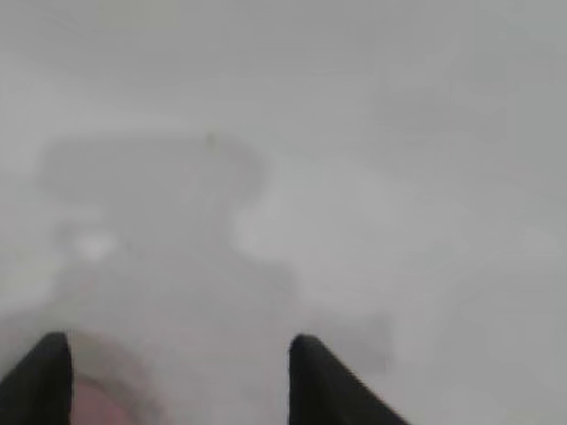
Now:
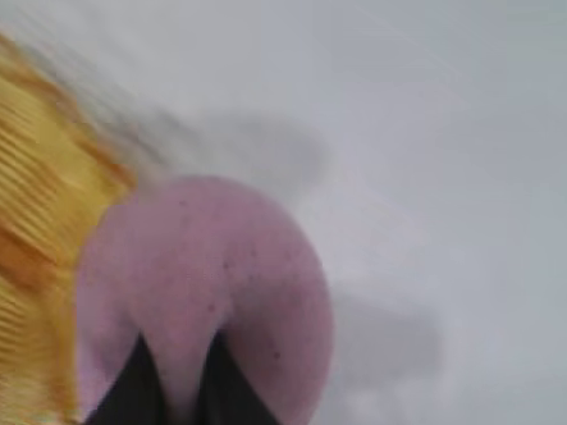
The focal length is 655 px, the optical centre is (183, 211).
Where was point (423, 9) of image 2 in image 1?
out of view
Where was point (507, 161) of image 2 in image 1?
[62, 117]
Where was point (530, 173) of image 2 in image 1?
[86, 121]
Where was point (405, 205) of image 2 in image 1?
out of view
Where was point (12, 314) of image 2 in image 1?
out of view
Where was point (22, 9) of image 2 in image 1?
out of view
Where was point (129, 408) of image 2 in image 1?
on the gripper
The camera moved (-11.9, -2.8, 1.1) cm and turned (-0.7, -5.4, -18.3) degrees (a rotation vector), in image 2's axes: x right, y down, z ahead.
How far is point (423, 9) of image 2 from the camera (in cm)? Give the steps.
In image 1: out of view, so can't triangulate
Depth by eye ≈ 23.1 cm
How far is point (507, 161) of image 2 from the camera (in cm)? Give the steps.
In image 1: (62, 117)
Lens distortion: small
Without the rotation = (62, 117) rotated by (0.7, 5.4, 18.3) degrees = (160, 87)
Shift in x = 160 − 507 = -347 px
Pixels from centre = 160 − 183 = -23 px
Depth = (focal length × move right − pixels from centre × move ahead) ÷ shift = (655 × (-11.9) − (-23) × 1.1) ÷ (-347) = (-7794.5 − (-25.3)) ÷ (-347) = -7769.2 ÷ (-347) = 22.4 cm
